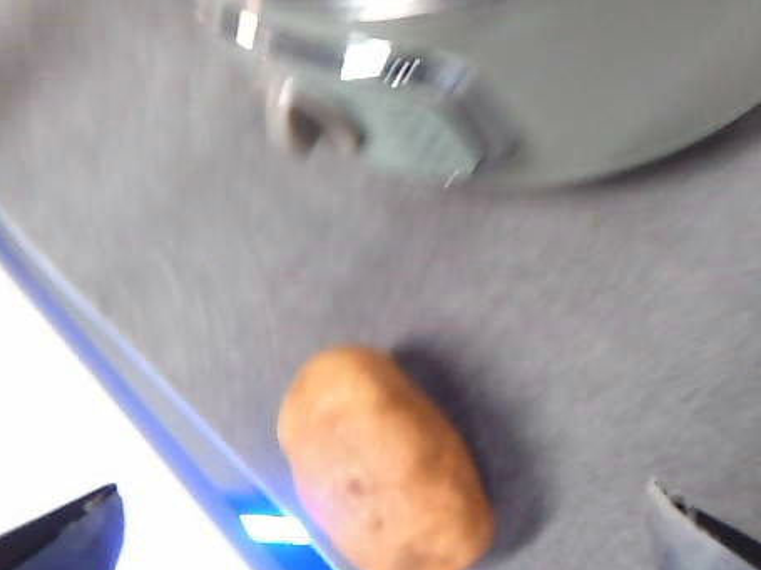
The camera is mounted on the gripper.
Measured sideways from the fingers, the position of the potato is 0.5 cm to the left.
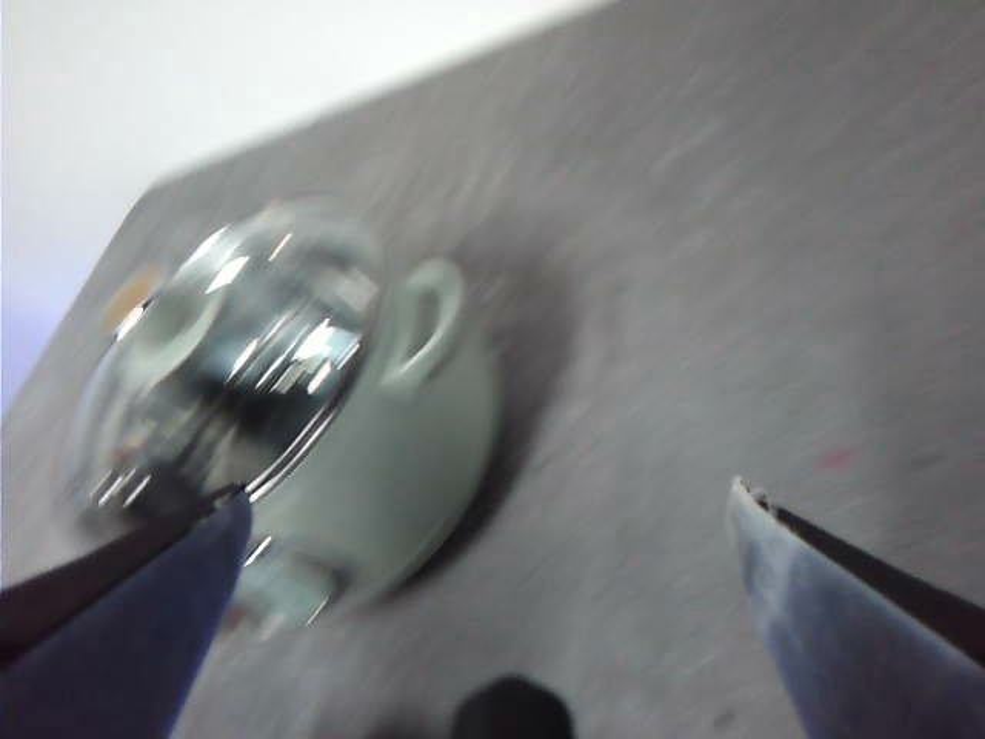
Measured sideways from the fingers, the position of the lid is 17.9 cm to the left.
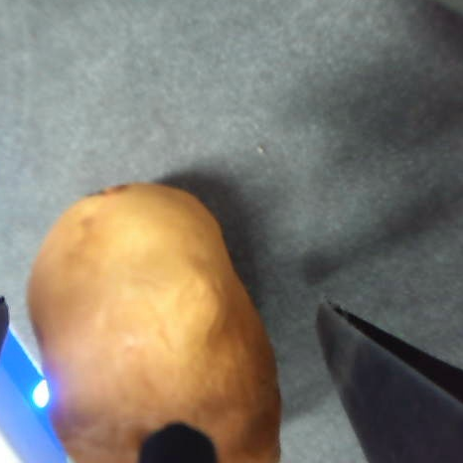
Measured sideways from the fingers, the position of the orange-brown potato is 0.3 cm to the left.
